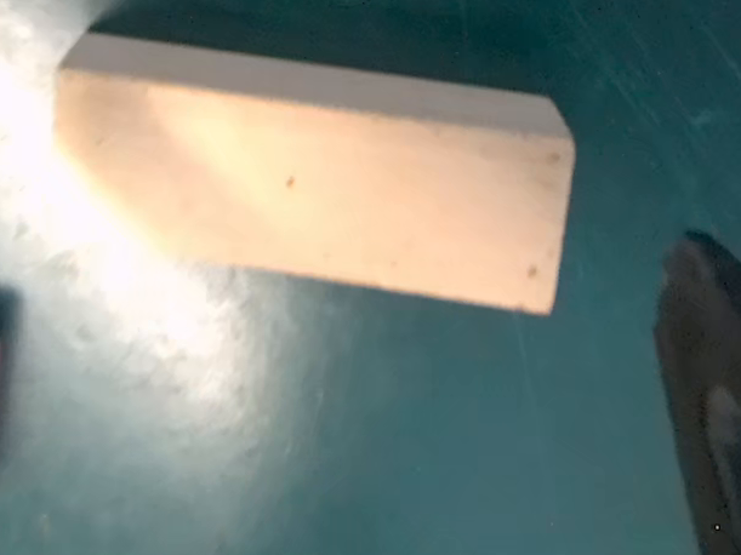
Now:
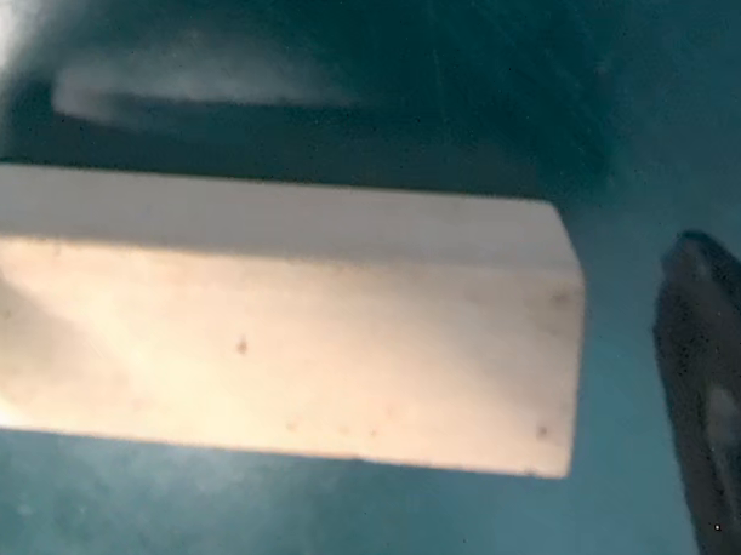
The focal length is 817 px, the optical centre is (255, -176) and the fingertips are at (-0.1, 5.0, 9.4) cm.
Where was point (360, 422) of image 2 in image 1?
[383, 254]
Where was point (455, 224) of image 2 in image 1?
[470, 100]
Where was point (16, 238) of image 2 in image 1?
[111, 77]
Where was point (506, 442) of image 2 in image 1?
[502, 279]
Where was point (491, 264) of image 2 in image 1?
[499, 128]
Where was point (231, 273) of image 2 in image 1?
[285, 117]
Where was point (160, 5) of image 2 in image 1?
out of view
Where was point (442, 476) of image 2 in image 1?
[446, 308]
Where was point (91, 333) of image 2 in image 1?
[166, 161]
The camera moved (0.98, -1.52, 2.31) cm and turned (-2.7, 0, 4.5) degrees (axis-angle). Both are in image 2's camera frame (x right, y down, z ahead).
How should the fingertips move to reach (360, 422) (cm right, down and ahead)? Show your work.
In image 1: (383, 254)
Lens distortion: small
Without the rotation = (383, 254) rotated by (2.7, 0, -4.5) degrees = (411, 195)
Shift in y = 195 - 422 = -227 px
Pixels from centre = 195 - (-176) = 371 px
Depth = (focal length · move down - pixels from centre · move ahead) / shift = (817 · (-1.52) - 371 · 2.31) / (-227) = (-1241.84 - 857.01) / (-227) = -2098.85 / (-227) = 9.2 cm
Right of the camera ≈ 1.2 cm
Down from the camera ≈ 6.4 cm
From the fingertips = (right, down, depth) - fingertips = (1.2, 6.4, 9.2) - (-0.1, 5.0, 9.4) = (1.3, 1.4, -0.2) cm
If I closed now, would that point be between the fingertips? maybe
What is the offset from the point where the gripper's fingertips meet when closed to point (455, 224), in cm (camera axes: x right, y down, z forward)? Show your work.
In image 1: (470, 100)
Lens distortion: small
Without the rotation = (470, 100) rotated by (2.7, 0, -4.5) degrees = (486, 40)
Shift in y = 40 - 224 = -184 px
Pixels from centre = 40 - (-176) = 216 px
Depth = (focal length · move down - pixels from centre · move ahead) / shift = (817 · (-1.52) - 216 · 2.31) / (-184) = (-1241.84 - 498.96) / (-184) = -1740.8 / (-184) = 9.5 cm
Right of the camera ≈ 2.3 cm
Down from the camera ≈ 4.4 cm
From the fingertips = (right, down, depth) - fingertips = (2.3, 4.4, 9.5) - (-0.1, 5.0, 9.4) = (2.4, -0.6, 0.1) cm
If I closed now, would that point be between the fingertips? maybe
